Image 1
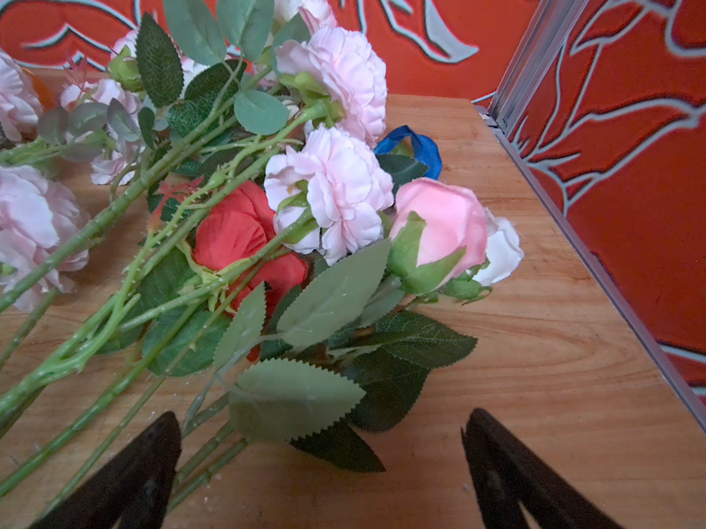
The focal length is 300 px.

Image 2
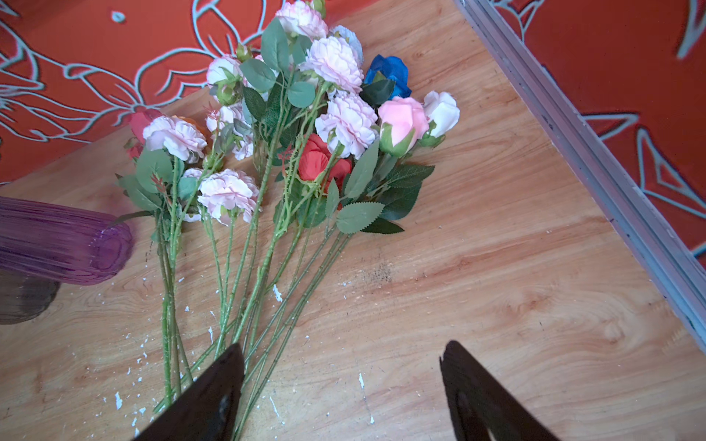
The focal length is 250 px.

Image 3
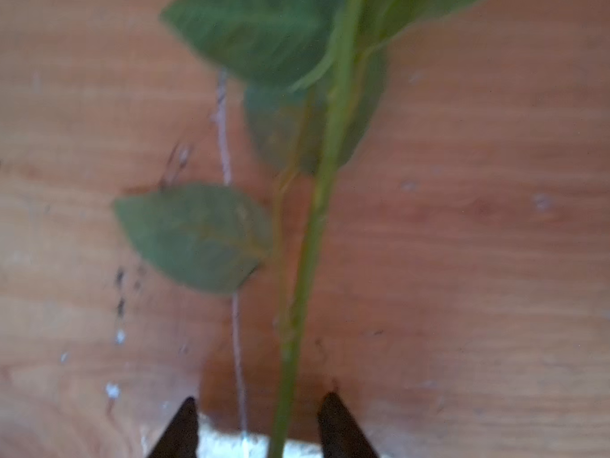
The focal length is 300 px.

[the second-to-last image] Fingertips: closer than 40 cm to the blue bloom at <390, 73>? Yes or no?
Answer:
Yes.
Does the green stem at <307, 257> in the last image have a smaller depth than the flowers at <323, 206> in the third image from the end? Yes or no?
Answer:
Yes.
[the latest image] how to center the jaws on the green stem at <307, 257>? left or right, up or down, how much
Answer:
1.5 cm to the right; 4.0 cm up.
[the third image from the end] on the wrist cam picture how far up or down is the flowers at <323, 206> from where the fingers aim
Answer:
4.3 cm up.
